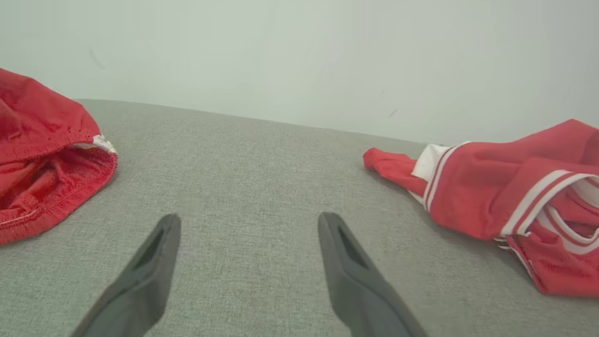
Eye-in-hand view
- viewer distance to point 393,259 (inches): 10.9
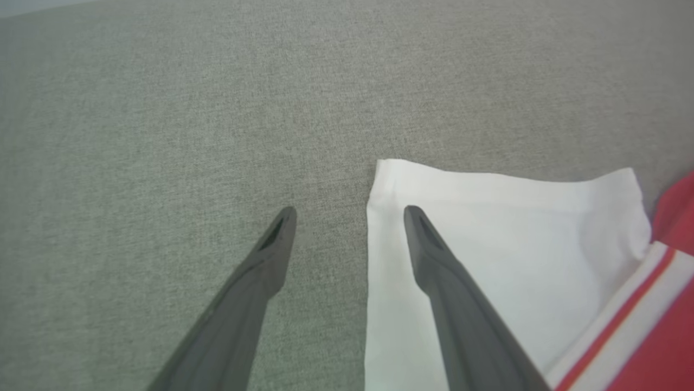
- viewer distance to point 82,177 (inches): 5.3
